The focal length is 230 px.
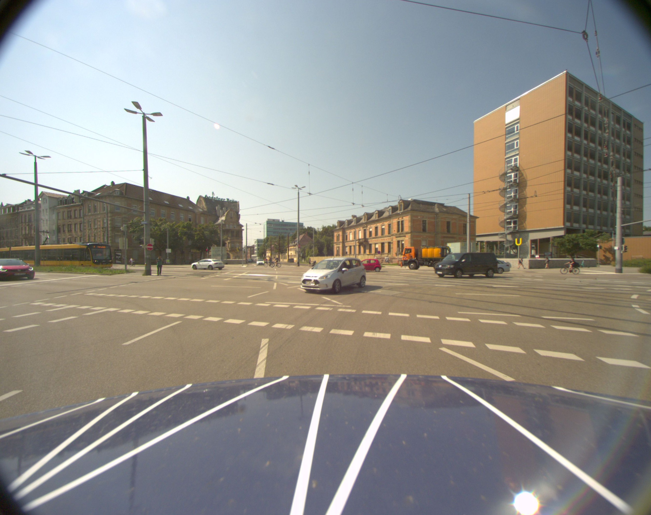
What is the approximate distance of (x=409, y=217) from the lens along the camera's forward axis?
150 ft

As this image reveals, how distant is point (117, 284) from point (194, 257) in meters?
59.6

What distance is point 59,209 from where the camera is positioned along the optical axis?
2323 inches

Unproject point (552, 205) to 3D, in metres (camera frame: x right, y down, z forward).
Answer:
(46.39, -11.26, 47.02)

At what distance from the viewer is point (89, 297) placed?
10216 mm

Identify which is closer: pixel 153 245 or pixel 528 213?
pixel 153 245

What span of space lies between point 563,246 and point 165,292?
205 feet

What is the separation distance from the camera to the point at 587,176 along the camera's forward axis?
1962 inches

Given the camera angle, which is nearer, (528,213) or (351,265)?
(351,265)

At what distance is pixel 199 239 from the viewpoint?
60307mm

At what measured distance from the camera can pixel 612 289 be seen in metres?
11.9

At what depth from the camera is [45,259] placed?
3120 cm

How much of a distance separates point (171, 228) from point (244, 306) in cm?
6060

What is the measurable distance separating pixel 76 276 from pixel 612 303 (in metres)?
34.0

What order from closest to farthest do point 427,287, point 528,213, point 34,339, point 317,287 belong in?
point 34,339 → point 317,287 → point 427,287 → point 528,213

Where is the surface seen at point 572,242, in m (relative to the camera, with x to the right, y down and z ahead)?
(46.68, -3.43, 43.43)

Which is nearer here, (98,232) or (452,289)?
(452,289)

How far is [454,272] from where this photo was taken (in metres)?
16.9

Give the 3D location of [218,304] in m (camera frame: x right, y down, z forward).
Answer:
(-3.91, 1.61, 8.24)

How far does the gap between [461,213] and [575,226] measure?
22527 millimetres

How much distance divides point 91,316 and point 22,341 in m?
2.14

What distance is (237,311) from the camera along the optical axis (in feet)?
23.7

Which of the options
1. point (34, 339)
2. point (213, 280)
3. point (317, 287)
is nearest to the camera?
point (34, 339)
